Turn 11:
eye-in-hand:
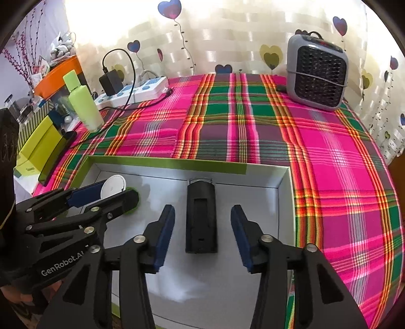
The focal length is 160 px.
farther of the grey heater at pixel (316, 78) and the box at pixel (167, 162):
grey heater
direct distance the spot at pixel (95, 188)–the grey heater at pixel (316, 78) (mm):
346
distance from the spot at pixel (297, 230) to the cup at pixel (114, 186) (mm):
179
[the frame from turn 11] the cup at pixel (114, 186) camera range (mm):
136
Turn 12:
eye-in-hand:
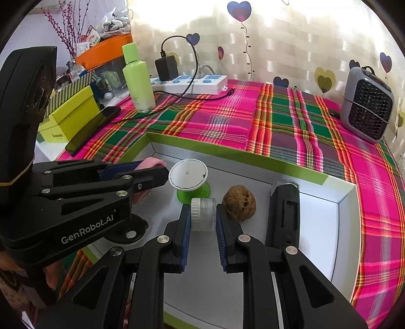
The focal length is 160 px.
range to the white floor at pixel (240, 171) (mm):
154
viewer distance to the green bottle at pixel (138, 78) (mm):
242
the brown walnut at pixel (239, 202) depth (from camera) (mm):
115
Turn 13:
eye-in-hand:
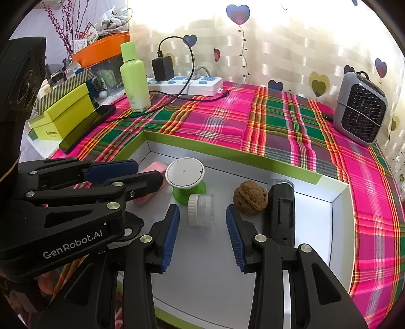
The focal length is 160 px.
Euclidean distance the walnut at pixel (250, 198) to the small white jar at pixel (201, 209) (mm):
40
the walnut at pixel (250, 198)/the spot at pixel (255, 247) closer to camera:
spot at pixel (255, 247)
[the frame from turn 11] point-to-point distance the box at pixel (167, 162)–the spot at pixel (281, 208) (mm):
113
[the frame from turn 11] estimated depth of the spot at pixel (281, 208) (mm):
123
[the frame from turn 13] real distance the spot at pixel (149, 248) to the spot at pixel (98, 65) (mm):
553
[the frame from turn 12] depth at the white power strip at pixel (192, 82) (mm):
312
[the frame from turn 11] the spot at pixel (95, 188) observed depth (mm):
139
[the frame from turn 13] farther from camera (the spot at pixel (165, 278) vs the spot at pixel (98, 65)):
spot at pixel (98, 65)
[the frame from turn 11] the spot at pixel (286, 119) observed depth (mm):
203
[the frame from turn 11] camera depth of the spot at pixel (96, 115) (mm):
268
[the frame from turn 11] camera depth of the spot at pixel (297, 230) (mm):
114
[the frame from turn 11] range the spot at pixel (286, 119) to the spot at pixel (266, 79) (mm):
162
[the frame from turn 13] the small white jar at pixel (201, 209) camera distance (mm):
115
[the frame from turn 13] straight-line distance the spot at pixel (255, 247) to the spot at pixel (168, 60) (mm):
418
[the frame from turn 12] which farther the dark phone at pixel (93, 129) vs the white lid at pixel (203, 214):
dark phone
